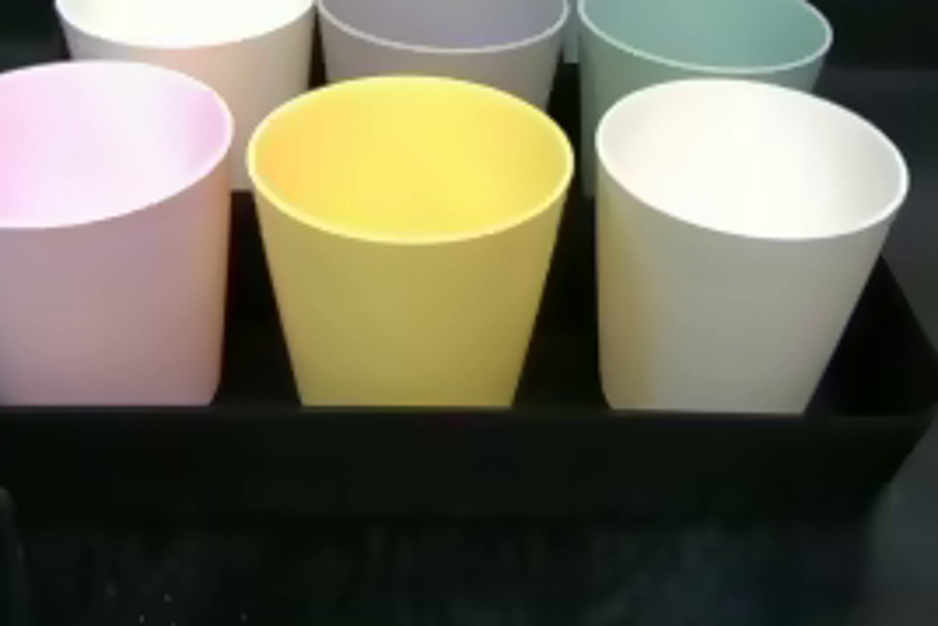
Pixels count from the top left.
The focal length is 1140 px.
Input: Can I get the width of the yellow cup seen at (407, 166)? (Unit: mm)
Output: 65 mm
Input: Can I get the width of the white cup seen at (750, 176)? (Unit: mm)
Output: 64 mm
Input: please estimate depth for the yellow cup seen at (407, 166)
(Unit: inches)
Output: 11.6 in
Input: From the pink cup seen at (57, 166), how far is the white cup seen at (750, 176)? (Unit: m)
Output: 0.181 m
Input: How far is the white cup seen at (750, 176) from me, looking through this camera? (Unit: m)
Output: 0.304 m
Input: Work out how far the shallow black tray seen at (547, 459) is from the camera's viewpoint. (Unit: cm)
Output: 27.1 cm
